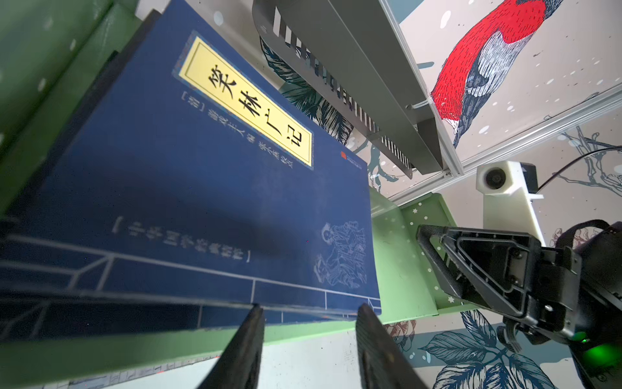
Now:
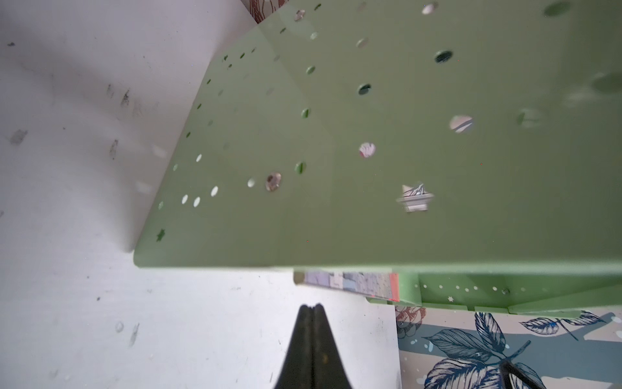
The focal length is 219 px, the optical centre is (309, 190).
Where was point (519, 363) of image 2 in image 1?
[514, 355]
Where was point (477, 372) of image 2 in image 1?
[478, 375]
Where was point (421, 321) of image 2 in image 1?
[413, 331]
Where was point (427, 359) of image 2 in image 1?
[429, 371]
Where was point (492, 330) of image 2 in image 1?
[480, 323]
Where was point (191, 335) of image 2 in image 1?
out of view
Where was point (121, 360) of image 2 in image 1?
out of view
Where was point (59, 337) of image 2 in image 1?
out of view
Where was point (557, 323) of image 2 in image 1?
hidden
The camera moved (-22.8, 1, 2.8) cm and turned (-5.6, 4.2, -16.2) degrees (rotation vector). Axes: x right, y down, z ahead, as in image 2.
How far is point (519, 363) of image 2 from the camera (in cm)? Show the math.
In image 1: (514, 355)
Lens distortion: small, but non-square pixels can throw off triangulation
Depth ~ 61.7 cm
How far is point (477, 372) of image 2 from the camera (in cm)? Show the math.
In image 1: (478, 375)
Lens distortion: small, but non-square pixels can throw off triangulation
Depth ~ 65.6 cm
